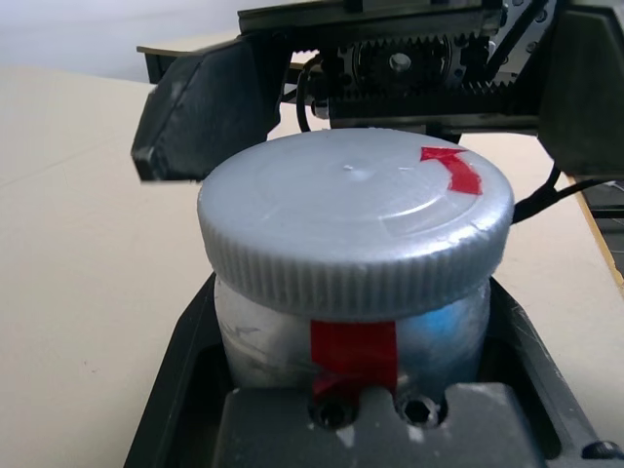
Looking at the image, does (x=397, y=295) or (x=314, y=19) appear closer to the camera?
(x=397, y=295)

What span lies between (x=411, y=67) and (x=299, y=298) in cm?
9.7

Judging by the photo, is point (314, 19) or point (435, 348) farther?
point (314, 19)

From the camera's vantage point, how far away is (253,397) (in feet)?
0.204

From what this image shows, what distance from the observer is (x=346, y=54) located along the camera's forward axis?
0.126m

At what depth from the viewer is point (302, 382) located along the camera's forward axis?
0.070m

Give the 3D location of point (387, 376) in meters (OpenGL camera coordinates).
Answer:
(0.013, -0.024, -0.065)

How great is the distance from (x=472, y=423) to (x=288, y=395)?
0.028 m

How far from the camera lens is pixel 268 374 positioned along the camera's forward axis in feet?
0.239

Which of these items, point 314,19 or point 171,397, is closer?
point 171,397

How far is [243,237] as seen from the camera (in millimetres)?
63

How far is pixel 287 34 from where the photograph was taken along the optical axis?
12.1 cm

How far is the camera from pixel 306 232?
2.48 inches

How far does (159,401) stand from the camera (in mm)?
70

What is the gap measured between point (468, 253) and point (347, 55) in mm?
92

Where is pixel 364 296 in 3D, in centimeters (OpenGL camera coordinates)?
(0.8, -1.0, -6.0)
